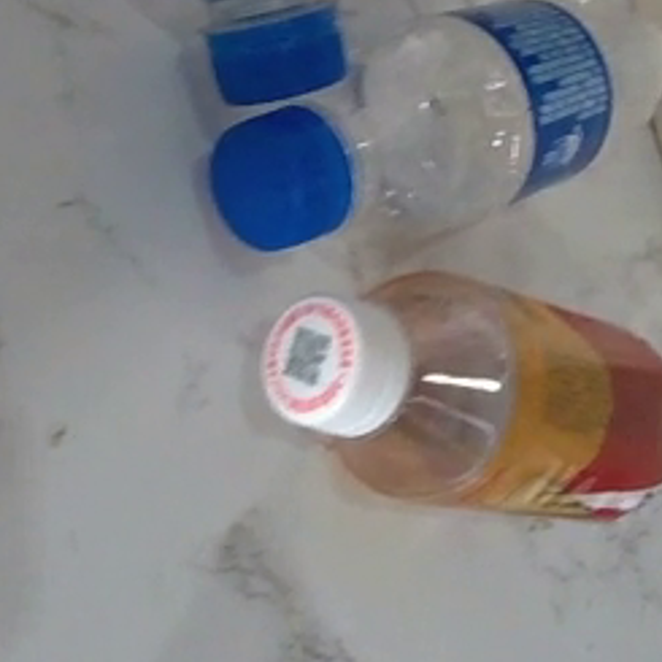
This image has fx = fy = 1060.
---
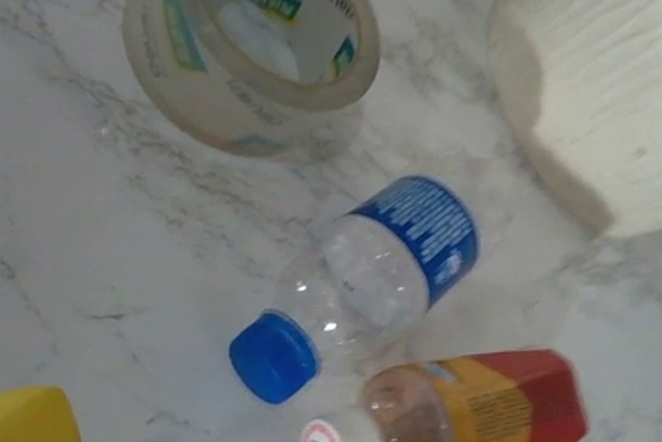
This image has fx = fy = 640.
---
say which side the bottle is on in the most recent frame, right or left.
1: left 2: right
2
